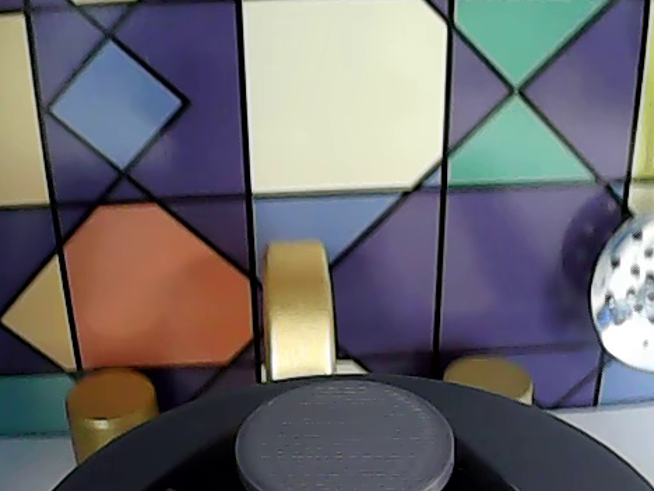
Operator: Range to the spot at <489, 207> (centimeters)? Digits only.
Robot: 25.4
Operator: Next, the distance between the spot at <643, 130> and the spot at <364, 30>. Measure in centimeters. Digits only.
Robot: 8.2
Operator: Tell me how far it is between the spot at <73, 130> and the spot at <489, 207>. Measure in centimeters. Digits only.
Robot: 11.4
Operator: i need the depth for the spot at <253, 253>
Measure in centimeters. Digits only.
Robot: 25.6
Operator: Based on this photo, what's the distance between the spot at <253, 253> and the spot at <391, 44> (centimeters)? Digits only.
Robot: 6.9
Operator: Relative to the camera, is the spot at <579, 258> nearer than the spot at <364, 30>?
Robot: no
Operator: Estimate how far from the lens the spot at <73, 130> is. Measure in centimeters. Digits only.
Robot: 23.8
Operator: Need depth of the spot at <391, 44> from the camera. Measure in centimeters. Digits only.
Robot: 23.1
